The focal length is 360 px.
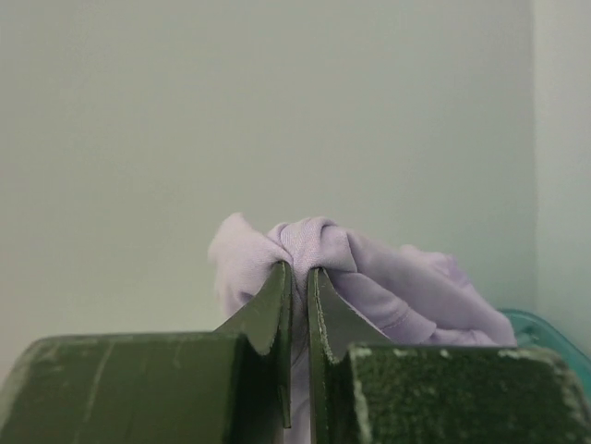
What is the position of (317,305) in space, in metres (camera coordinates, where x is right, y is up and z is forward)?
(0.004, -0.021, 0.099)

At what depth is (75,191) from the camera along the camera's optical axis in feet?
1.56

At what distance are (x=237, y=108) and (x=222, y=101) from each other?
0.84 inches

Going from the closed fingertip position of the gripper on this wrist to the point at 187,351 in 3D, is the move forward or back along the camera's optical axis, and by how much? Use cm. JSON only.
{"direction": "back", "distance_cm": 11.6}

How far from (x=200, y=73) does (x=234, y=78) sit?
0.133 feet

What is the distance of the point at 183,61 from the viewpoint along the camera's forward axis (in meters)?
0.44

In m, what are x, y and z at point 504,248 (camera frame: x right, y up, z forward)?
(0.343, -0.035, 0.614)

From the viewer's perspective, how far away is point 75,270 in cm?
51.6

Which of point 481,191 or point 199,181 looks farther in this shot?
point 481,191

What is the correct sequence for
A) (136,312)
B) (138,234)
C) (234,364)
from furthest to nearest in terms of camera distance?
(136,312) → (138,234) → (234,364)

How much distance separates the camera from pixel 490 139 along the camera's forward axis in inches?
20.45

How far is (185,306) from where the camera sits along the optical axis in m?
0.56

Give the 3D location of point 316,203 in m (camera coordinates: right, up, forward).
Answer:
(0.019, 0.036, 0.526)

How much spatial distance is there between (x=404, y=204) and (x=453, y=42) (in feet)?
0.74

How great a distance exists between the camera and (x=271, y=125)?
478 mm

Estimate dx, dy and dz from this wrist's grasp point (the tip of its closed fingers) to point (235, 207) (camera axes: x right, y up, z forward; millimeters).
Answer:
(-93, 46, 363)

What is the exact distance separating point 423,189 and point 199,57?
0.35m

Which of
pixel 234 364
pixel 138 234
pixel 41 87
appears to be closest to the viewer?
pixel 234 364

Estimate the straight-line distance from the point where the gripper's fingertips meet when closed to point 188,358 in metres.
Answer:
0.12

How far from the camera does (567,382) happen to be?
32 millimetres

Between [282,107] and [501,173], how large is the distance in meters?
0.34

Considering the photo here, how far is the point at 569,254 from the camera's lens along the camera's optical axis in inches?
21.04

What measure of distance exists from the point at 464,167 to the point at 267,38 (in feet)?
1.08

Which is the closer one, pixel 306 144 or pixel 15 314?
pixel 306 144

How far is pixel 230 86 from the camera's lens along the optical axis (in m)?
0.46

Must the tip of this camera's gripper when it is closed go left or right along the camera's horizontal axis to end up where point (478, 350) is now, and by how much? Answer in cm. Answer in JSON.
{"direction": "right", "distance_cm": 1.8}

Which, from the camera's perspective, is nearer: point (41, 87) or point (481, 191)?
point (41, 87)
